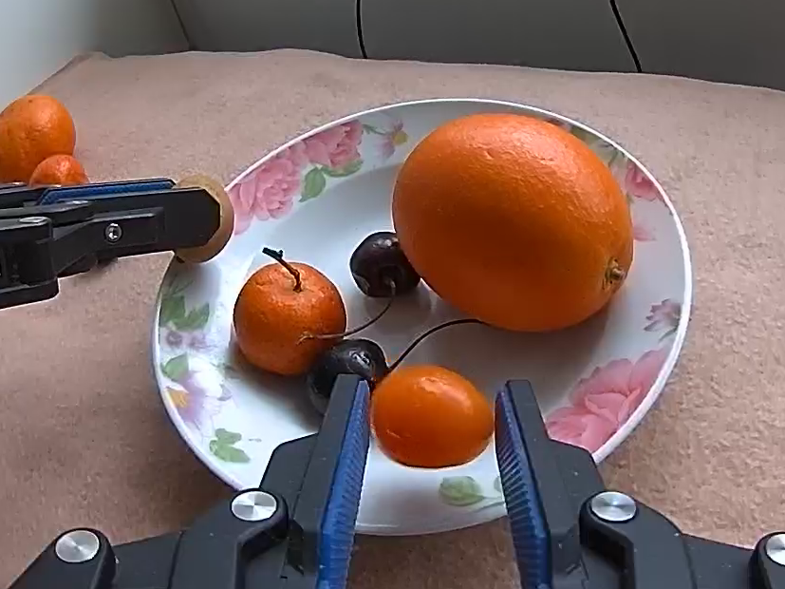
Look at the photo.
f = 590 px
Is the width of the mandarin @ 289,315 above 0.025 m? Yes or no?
yes
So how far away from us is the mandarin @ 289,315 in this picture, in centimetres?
17.4 cm
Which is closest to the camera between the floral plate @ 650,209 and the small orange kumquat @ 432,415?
the small orange kumquat
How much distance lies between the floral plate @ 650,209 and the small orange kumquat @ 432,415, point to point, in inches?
4.3 in
